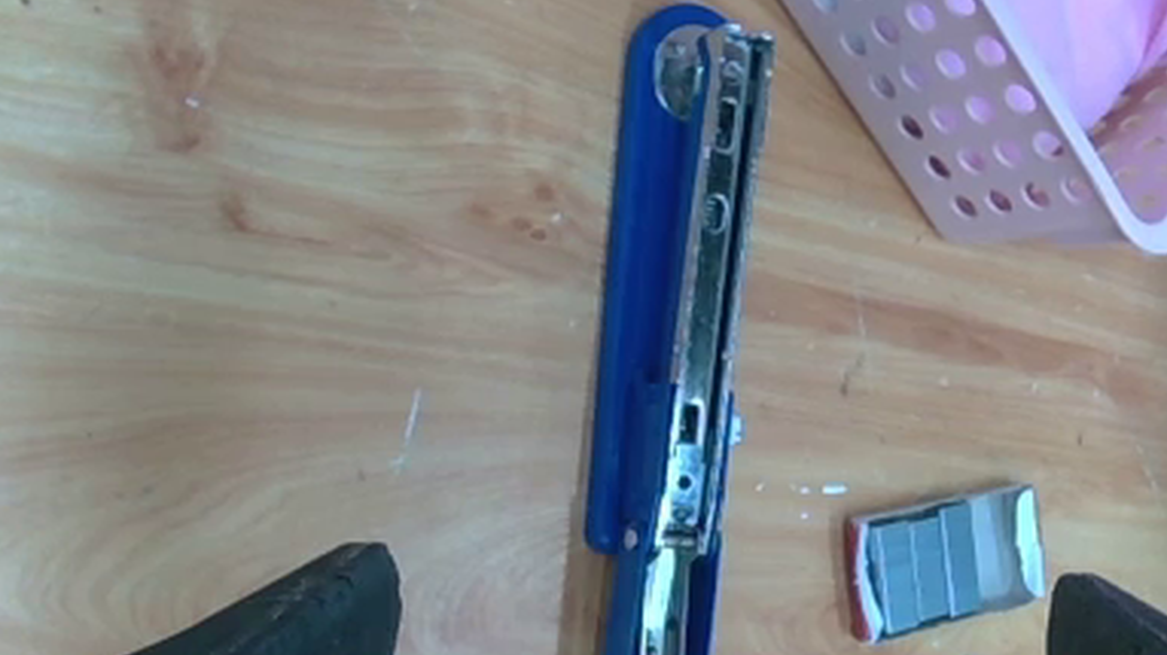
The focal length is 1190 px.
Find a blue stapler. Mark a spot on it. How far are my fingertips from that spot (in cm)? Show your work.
Where the fingertips would meet: at (716, 591), depth ~ 14.9 cm
Blue stapler: at (693, 74), depth ~ 32.1 cm
Ahead = object depth - fingertip depth = 32.1 - 14.9 = 17.2 cm
Right of the fingertips ~ -0.7 cm
Down from the fingertips ~ -11.8 cm
Total distance = sqrt(ahead**2 + right**2 + down**2) = sqrt(17.2**2 + (-0.7)**2 + (-11.8)**2) = 20.9 cm
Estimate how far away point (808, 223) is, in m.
0.36
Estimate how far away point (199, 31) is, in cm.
27.6
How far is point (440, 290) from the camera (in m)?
0.31
